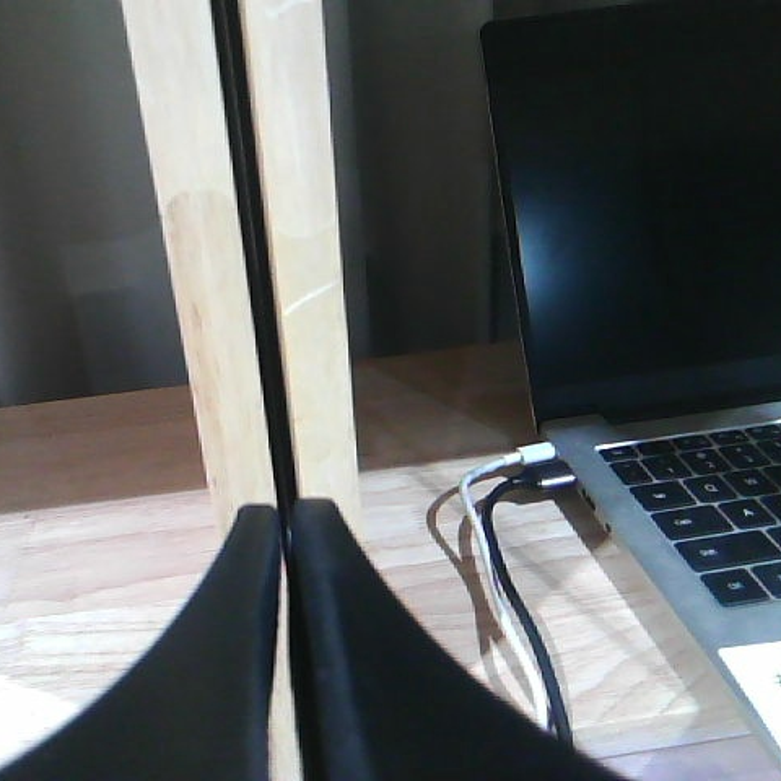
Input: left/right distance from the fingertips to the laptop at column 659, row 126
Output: right: 201 mm
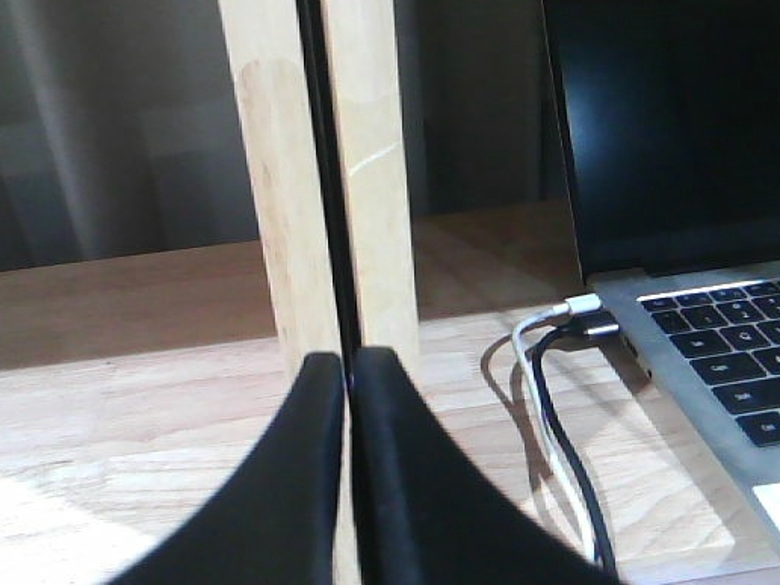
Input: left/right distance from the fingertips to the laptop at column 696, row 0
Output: right: 200 mm
